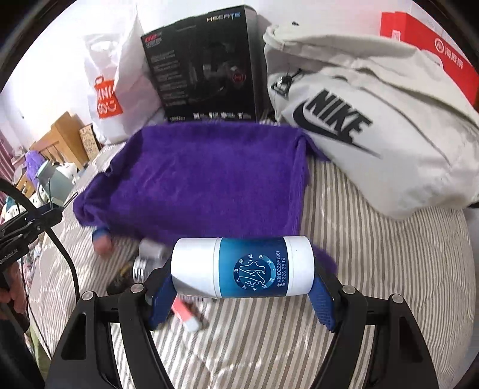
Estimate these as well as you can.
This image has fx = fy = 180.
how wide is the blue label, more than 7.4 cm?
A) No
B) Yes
A) No
